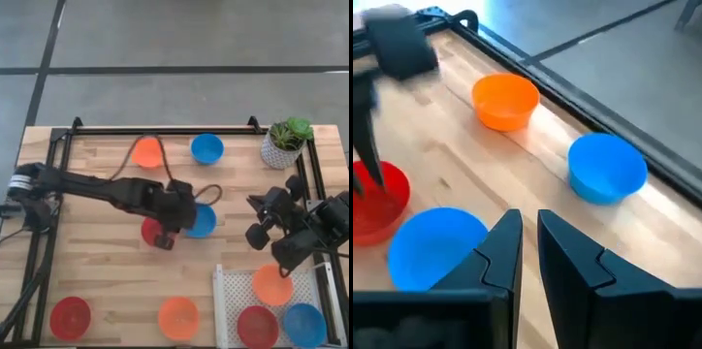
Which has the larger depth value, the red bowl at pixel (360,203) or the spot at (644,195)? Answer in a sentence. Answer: I'd go with the spot at (644,195).
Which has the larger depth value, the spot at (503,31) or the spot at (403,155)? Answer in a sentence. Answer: I'd go with the spot at (503,31).
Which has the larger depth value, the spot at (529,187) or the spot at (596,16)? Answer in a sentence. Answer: I'd go with the spot at (596,16).
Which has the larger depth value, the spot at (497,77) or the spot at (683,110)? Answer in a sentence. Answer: I'd go with the spot at (683,110).
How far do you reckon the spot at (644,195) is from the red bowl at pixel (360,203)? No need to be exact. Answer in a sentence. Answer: They're about 426 millimeters apart.
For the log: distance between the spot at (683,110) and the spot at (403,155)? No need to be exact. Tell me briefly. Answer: Roughly 2081 millimeters in a straight line.
